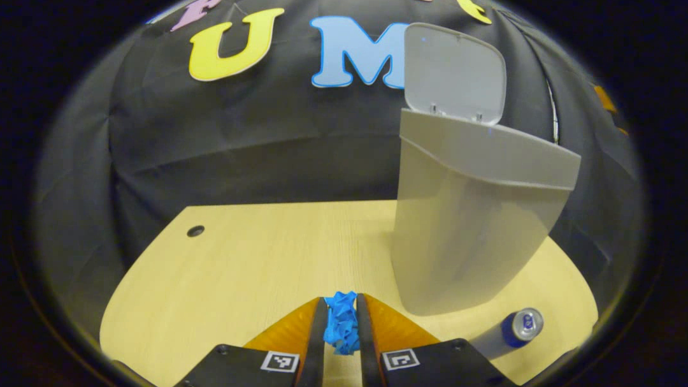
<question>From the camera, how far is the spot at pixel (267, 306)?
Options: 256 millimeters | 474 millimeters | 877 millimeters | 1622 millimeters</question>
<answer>256 millimeters</answer>
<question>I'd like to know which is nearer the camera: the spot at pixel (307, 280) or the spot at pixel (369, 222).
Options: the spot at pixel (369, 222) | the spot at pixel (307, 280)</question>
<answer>the spot at pixel (307, 280)</answer>
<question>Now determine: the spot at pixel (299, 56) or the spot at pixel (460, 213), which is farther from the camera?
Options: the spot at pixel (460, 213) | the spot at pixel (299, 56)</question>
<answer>the spot at pixel (299, 56)</answer>
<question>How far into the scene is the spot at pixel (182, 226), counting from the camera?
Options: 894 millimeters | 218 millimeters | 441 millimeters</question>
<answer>441 millimeters</answer>
